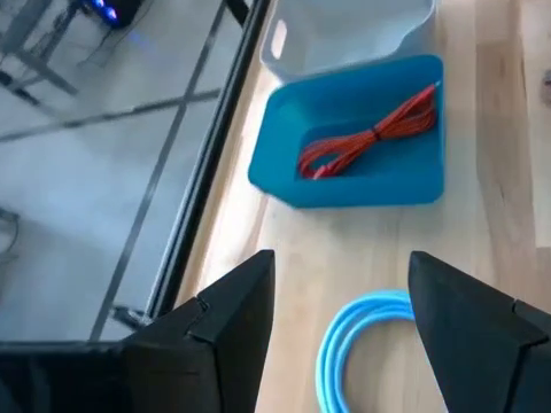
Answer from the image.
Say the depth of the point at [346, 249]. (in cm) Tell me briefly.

The point at [346, 249] is at a depth of 37.1 centimeters.

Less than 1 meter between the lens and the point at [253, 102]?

yes

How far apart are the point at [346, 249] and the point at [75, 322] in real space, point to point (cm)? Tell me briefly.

The point at [346, 249] and the point at [75, 322] sit about 199.4 centimeters from each other.

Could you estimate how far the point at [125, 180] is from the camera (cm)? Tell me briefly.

From the viewpoint of this photo, the point at [125, 180] is 236.7 centimeters away.

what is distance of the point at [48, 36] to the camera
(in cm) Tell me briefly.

The camera is separated from the point at [48, 36] by 354.9 centimeters.

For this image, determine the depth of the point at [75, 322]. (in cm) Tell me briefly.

The point at [75, 322] has a depth from the camera of 195.6 centimeters.

